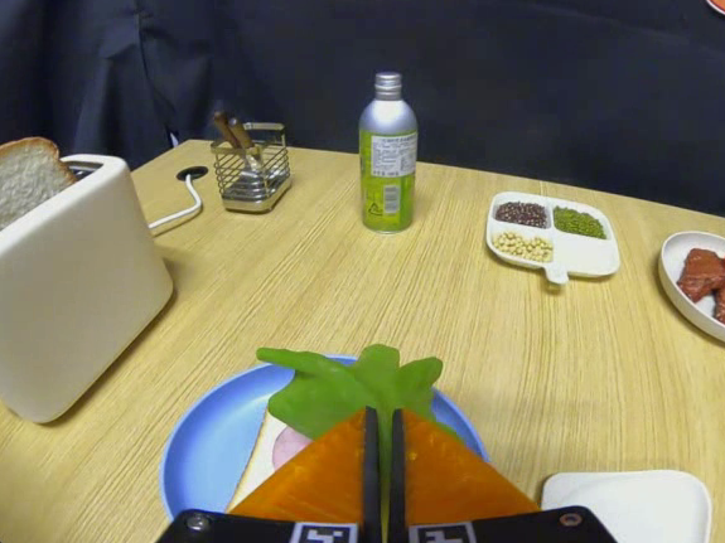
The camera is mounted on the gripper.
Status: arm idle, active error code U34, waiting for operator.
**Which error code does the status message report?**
The status message reports error code U34.

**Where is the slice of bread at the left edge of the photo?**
The slice of bread is sticking out of the top of the white toaster.

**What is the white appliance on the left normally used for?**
Toasting bread.

**does the camera sit more than 30 centimeters from the point at 634,218**
yep

**How far does the camera sit from the round blue plate at 198,446, in centimetres? Digits only.**
23.1

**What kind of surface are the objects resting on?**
They are resting on a light wood-grain tabletop.

